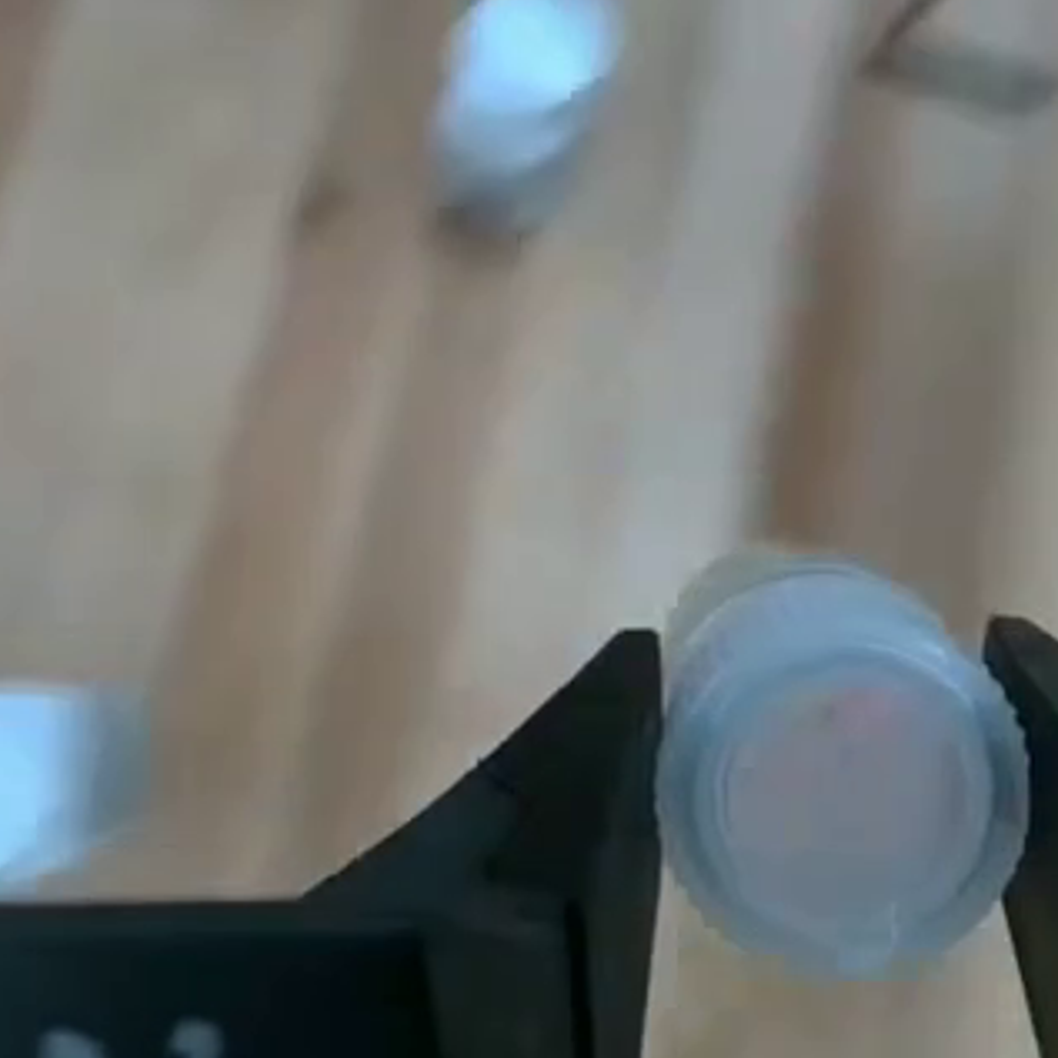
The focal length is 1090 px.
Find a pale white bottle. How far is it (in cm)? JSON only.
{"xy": [539, 35], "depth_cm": 31.3}
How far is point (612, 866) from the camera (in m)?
0.073
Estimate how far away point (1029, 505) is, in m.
0.425
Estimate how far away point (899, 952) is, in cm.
8.9
